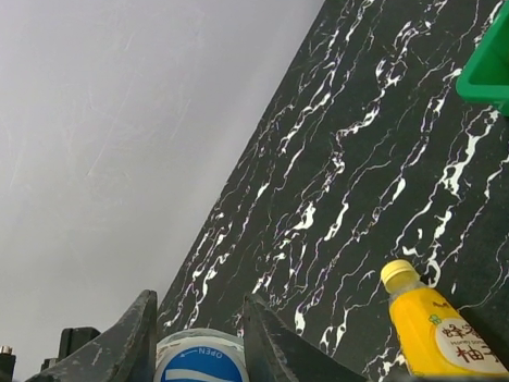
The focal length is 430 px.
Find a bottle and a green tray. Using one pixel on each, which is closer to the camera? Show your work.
Bottle: pixel (441, 345), depth ≈ 31.7 cm
Green tray: pixel (489, 81), depth ≈ 37.8 cm
Compare the depths: 31.7 < 37.8
Answer: bottle
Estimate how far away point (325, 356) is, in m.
0.090
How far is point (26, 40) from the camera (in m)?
0.613
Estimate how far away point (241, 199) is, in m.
0.709
